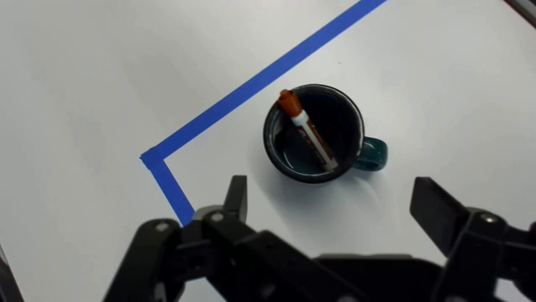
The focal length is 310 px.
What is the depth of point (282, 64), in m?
0.43
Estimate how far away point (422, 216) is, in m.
0.15
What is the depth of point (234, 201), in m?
0.13
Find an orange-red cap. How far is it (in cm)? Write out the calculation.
Location: (289, 102)
Edges: (281, 90), (298, 115)
Size in the image = √((298 − 281)² + (115 − 90)²) = 30 px
Actual size ≈ 3.0 cm
Distance = focal length × actual size ÷ size in the image = 310 × 3.0 ÷ 30 = 31.0 cm
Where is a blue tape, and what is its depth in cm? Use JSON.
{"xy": [153, 157], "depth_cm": 42.7}
